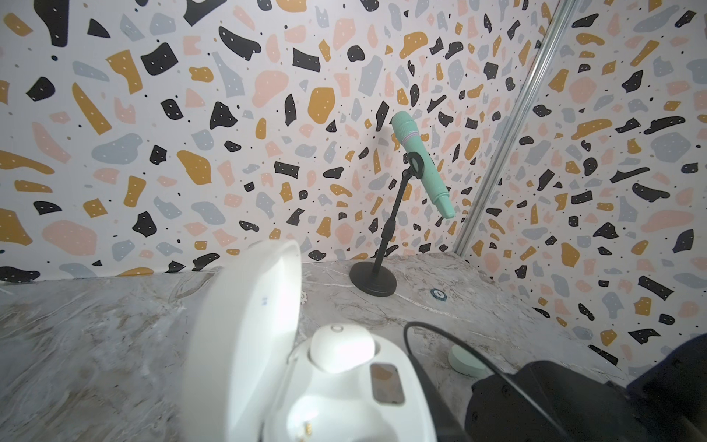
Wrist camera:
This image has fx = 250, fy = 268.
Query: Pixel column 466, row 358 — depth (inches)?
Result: 16.3 inches
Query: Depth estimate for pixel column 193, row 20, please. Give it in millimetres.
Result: 341 millimetres
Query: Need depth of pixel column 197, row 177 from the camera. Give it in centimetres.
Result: 43.2 centimetres
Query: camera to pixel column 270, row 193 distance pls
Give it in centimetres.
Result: 50.8 centimetres
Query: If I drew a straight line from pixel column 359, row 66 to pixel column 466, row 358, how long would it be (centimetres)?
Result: 53.2 centimetres
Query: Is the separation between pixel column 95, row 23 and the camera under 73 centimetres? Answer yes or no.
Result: yes
